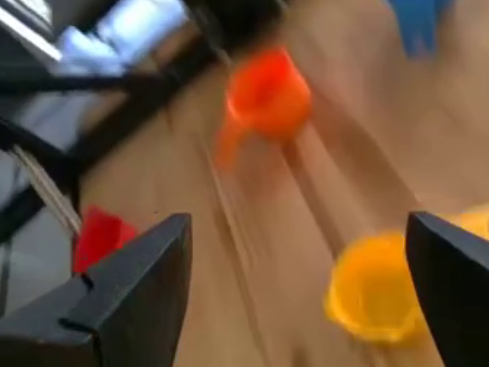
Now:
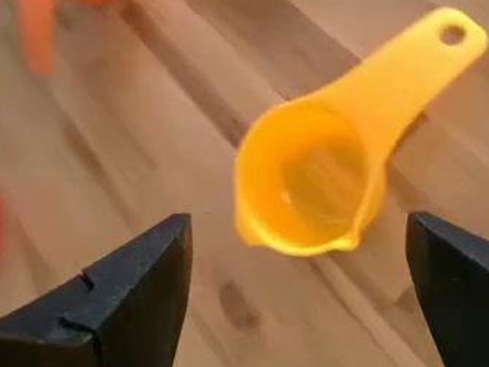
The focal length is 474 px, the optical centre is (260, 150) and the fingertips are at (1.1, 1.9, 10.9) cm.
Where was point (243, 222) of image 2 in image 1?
[328, 303]
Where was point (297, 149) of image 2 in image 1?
[377, 272]
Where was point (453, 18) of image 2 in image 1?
out of view
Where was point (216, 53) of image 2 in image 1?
[339, 192]
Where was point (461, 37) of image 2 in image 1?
out of view
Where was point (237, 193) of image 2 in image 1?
[328, 285]
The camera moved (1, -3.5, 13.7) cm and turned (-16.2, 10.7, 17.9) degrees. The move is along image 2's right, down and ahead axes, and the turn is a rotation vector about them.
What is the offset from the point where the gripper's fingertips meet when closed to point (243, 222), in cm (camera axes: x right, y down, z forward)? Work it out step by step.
Same point in image 1: (328, 303)
Lens distortion: small
Without the rotation = (328, 303) rotated by (16.2, -10.7, -17.9) degrees = (260, 152)
Parallax in y = 152 − 222 = -70 px
Pixels from centre = 152 − 150 = 2 px
Depth = (focal length × move down − pixels from centre × move ahead) ÷ parallax = (474 × (-3.5) − 2 × 13.7) ÷ (-70) = (-1659 − 27.4) ÷ (-70) = -1686.4 ÷ (-70) = 24.1 cm
Right of the camera = (x − centre x) × depth ÷ focal length = (243 − 260) × 24.1 ÷ 474 = -0.9 cm
Down from the camera = (y − centre y) × depth ÷ focal length = (222 − 150) × 24.1 ÷ 474 = 3.7 cm
Offset = (right, down, depth) − fingertips = (-0.9, 3.7, 24.1) − (1.1, 1.9, 10.9) = (-2.0, 1.8, 13.2) cm
If I closed now, would that point be between the fingertips? no
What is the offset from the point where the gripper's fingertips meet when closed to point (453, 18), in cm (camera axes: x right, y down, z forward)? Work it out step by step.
Same point in image 1: out of view, so can't triangulate
Estimated depth ≈ 20.5 cm
Right of the camera = (x − centre x) × depth ÷ focal length = (453 − 260) × 20.5 ÷ 474 = 8.3 cm
Down from the camera = (y − centre y) × depth ÷ focal length = (18 − 150) × 20.5 ÷ 474 = -5.7 cm
Offset = (right, down, depth) − fingertips = (8.3, -5.7, 20.5) − (1.1, 1.9, 10.9) = (7.2, -7.6, 9.6) cm
If I closed now, would that point be between the fingertips? no
